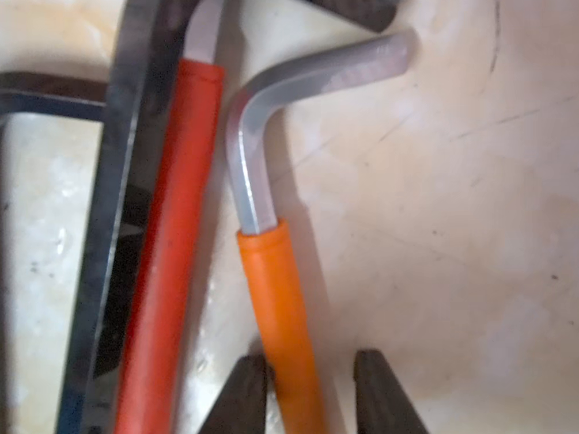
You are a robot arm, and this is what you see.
Input: How far back from the lens is the orange key near <280, 295>, in centimeters? No need to be exact.
Output: Somewhere near 9 cm.
Input: Report the depth value at the red key near <167, 243>. (in centimeters) No need to be exact.
Output: That's 8 cm.
Input: How far into the scene is pixel <432, 244>, counting from the camera, in centimeters? No need to be exact.
Output: I'd estimate 9 cm.
Input: What is the depth value of pixel <15, 63>, in centimeters? No need to be exact.
Output: About 8 cm from the camera.
Input: I want to know how far pixel <365, 47> is from the camera. (in centimeters) No need to be exact.
Output: Somewhere near 8 cm.
